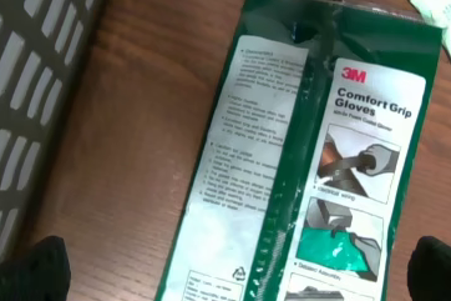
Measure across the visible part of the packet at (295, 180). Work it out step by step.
Real span ≈ 13.3 cm
Opposite edges: (198, 159), (401, 204)
Apparent span = √((401 − 198)² + (204 − 159)²) = 208 px
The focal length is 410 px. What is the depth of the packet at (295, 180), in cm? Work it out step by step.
Distance from the camera = focal length × real span ÷ apparent span = 410 × 13.3 ÷ 208 = 26.2 cm
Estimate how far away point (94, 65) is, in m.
0.282
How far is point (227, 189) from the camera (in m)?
0.258
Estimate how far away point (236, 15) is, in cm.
29.7
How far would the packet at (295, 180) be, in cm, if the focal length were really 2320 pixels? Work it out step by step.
Distance from the camera = focal length × real span ÷ apparent span = 2320 × 13.3 ÷ 208 = 148.3 cm
